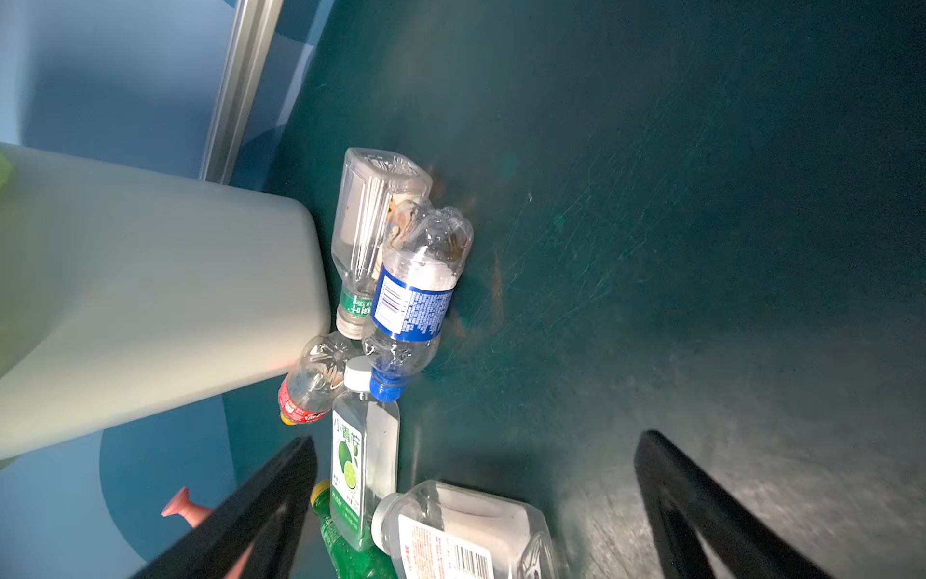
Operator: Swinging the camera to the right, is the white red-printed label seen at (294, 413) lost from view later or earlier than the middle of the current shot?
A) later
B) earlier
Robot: B
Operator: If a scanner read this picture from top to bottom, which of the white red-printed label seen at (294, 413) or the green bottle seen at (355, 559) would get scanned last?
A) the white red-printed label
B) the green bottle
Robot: B
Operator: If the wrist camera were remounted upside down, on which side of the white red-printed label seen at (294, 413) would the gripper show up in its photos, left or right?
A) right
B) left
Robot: B
